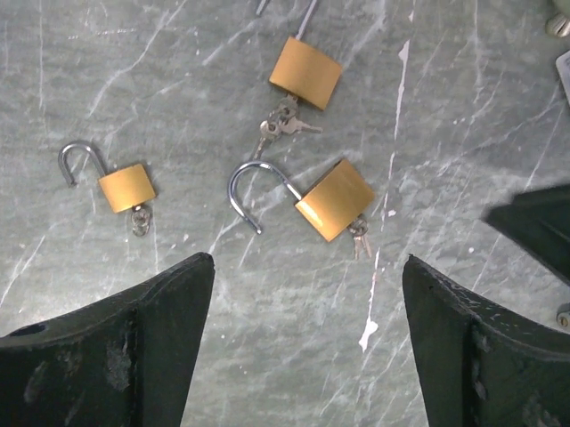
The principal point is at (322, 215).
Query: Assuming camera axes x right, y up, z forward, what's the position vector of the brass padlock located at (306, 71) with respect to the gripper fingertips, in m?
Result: (-0.009, 0.148, 0.198)
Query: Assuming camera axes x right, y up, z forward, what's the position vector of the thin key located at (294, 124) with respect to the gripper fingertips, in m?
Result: (-0.021, 0.103, 0.214)
